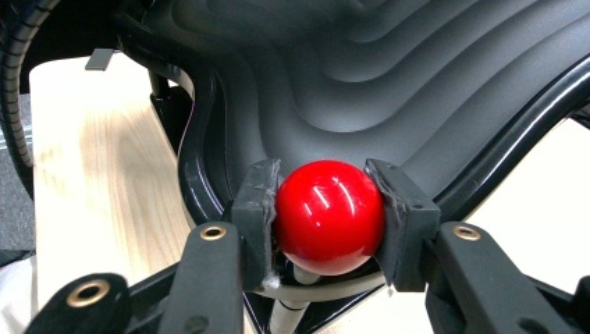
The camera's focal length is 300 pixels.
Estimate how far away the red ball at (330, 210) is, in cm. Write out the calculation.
Physical size ≈ 3.0 cm
Edge pixels: (325, 275), (334, 162)
Apparent size = sqrt((334 - 325)^2 + (275 - 162)^2) = 113 px
Distance = focal length * physical size / apparent size = 300 * 3.0 / 113 = 8.0 cm
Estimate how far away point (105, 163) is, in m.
0.256
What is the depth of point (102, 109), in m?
0.299
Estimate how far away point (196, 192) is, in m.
0.110
